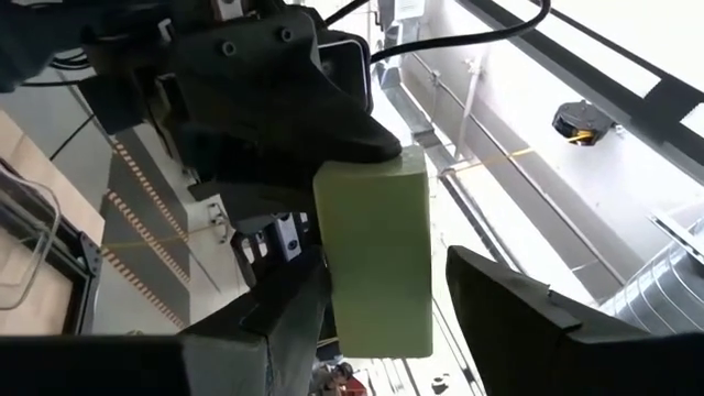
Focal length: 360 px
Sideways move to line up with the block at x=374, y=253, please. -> 0.6cm left
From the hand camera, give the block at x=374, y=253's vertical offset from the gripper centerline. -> 0.7cm up
